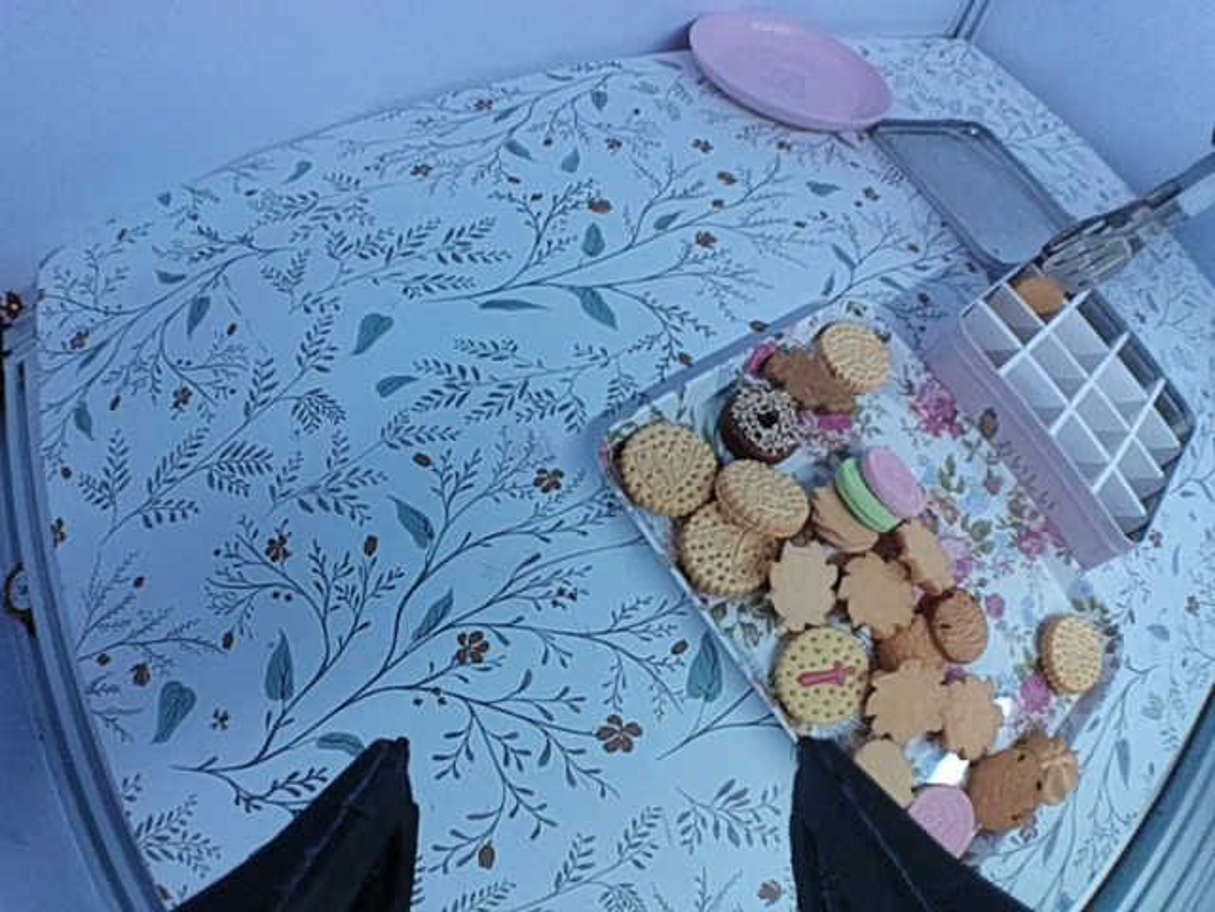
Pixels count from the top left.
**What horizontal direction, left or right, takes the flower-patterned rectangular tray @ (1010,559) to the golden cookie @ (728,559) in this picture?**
Left

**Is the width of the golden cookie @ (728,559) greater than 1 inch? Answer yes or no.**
Yes

